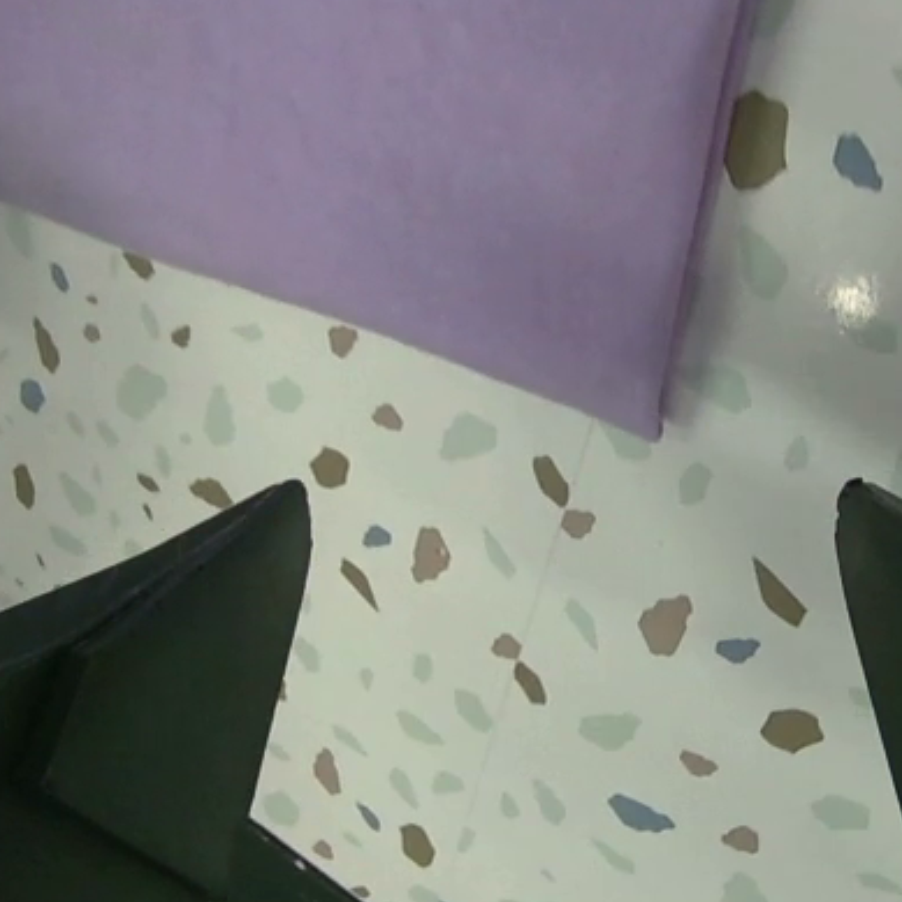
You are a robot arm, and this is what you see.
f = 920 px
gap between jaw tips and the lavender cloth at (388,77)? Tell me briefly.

My estimate: 12.0cm.

